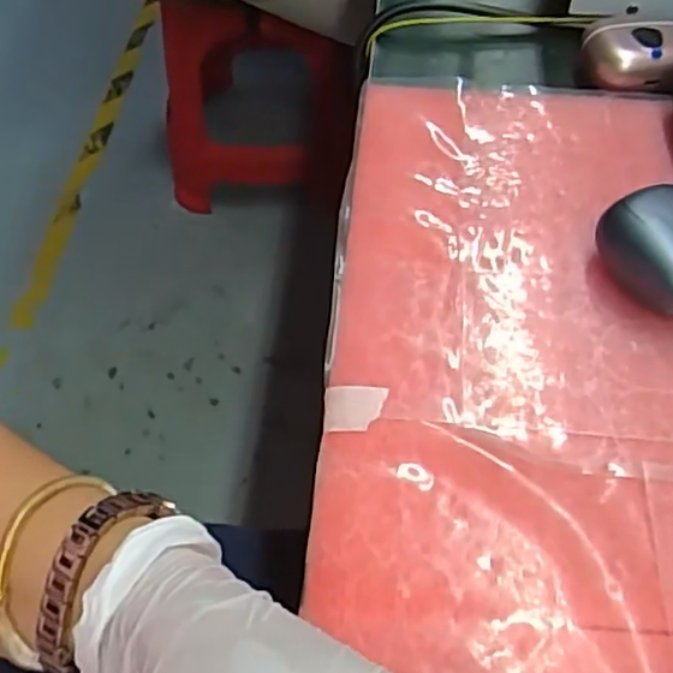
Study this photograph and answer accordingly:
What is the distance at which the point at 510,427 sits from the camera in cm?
28.7

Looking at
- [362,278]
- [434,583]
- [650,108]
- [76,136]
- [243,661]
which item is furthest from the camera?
[76,136]

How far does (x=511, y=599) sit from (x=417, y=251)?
5.94 inches

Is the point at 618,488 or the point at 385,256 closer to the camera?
the point at 618,488

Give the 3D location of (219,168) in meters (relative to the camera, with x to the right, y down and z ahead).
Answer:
(-0.194, -0.278, 1.273)

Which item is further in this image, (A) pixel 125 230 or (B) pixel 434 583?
(A) pixel 125 230

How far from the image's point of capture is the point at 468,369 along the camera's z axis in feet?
0.99

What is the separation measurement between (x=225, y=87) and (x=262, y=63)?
11.3 cm

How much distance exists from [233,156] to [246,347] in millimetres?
320

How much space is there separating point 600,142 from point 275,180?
922 millimetres

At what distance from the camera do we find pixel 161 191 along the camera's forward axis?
4.480 ft

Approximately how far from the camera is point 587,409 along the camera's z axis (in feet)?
0.95

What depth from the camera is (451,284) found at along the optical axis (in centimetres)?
32.6

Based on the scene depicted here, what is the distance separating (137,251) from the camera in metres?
1.33

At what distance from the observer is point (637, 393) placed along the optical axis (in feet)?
0.96

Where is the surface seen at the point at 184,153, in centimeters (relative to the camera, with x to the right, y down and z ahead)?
(-25.4, -30.7, 128.8)

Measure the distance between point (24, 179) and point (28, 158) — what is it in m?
0.05

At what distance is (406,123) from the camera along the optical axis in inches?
14.98

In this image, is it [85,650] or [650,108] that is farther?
[650,108]

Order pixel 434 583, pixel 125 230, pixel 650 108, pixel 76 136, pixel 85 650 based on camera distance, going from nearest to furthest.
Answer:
pixel 85 650
pixel 434 583
pixel 650 108
pixel 125 230
pixel 76 136

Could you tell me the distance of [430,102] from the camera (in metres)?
0.39

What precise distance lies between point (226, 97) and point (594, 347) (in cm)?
132.0

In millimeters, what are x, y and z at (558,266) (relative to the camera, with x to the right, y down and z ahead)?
(97, -31, 330)
